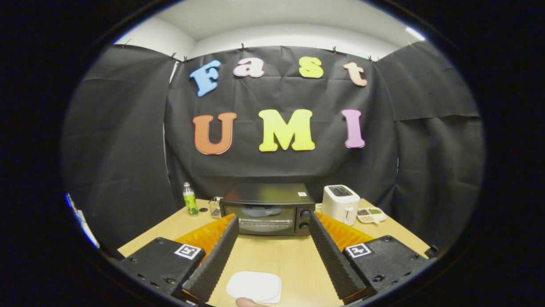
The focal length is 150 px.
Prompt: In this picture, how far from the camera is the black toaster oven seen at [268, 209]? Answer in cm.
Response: The black toaster oven seen at [268, 209] sits about 45 centimetres away.

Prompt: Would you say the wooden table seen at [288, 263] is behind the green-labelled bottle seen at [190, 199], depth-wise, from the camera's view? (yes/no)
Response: no

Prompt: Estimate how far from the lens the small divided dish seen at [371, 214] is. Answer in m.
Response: It's roughly 0.52 metres from the lens.

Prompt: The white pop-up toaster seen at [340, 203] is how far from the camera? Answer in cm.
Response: 49 centimetres.

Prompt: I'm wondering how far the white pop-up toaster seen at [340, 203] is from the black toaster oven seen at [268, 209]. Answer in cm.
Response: I'd say 28 centimetres.

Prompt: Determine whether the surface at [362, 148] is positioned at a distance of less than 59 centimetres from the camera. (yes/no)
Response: no

